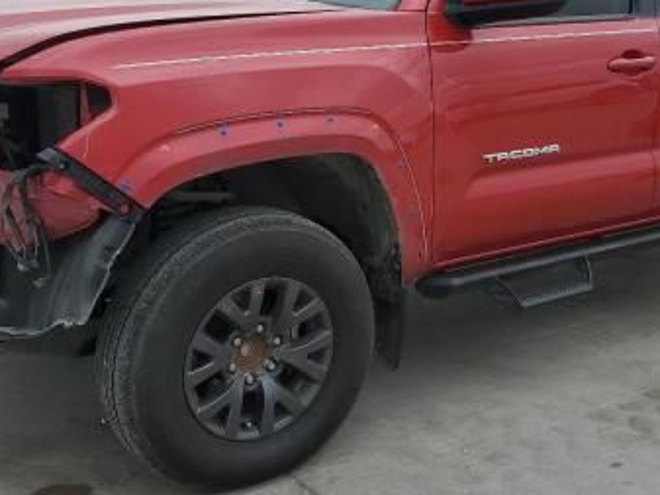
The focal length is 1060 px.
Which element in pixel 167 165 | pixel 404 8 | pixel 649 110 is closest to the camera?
pixel 167 165

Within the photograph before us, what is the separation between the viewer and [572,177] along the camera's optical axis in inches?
154

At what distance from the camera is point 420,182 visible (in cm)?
349

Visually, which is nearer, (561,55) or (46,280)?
(46,280)

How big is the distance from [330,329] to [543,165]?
107cm

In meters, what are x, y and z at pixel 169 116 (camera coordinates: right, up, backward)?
(-0.44, 0.36, -2.91)

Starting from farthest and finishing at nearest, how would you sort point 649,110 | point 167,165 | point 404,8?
point 649,110 → point 404,8 → point 167,165

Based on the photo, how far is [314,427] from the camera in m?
3.38

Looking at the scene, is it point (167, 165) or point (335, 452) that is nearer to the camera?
point (167, 165)

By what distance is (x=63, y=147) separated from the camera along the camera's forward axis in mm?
2822

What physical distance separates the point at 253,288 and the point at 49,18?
982 mm

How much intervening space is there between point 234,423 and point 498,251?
4.05 ft

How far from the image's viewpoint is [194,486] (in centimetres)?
321

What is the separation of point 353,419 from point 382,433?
0.15 metres

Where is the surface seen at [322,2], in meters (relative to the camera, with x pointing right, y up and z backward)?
(-0.03, 0.86, -3.70)

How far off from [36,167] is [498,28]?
1.65 metres

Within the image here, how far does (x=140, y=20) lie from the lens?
9.93ft

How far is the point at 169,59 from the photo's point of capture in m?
2.93

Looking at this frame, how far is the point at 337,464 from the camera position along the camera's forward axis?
349 centimetres

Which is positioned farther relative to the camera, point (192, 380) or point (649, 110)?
point (649, 110)

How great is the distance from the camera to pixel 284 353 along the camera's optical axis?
3.27m

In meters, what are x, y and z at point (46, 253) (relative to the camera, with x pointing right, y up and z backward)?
(-0.79, -0.01, -3.03)

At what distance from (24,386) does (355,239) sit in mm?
1465
